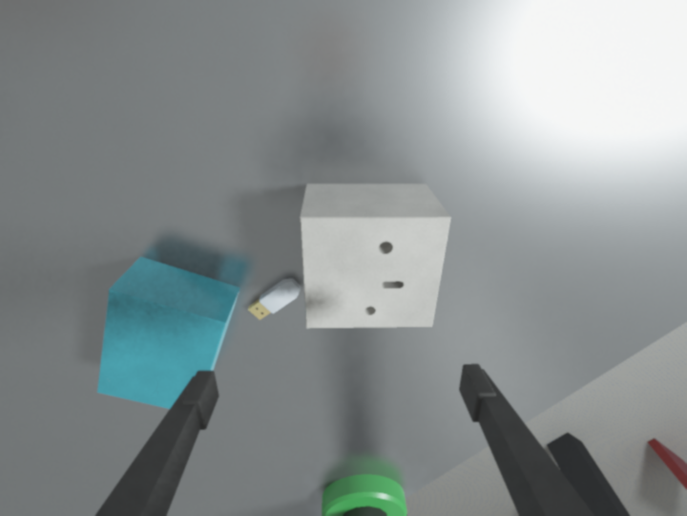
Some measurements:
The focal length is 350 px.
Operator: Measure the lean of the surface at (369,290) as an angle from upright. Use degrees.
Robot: 90°
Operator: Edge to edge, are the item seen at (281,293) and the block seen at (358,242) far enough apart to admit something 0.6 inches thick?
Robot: no
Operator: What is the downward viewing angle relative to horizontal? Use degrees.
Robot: 61°
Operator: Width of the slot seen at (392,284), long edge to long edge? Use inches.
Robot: 0.2 inches
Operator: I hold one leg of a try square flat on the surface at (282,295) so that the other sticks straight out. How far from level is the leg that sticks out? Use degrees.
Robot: 90°
